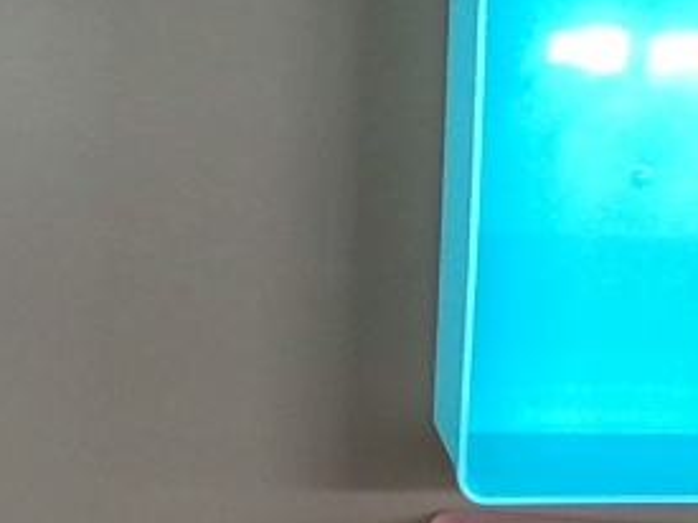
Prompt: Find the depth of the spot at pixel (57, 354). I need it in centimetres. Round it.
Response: Looks like 55 centimetres.

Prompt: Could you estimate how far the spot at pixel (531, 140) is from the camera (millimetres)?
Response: 575 millimetres or so.

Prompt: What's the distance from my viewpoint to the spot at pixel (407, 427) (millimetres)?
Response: About 578 millimetres from the camera.

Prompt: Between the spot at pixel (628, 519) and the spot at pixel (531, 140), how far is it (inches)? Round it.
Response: 9 inches

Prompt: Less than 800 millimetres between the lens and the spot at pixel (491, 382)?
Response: Yes

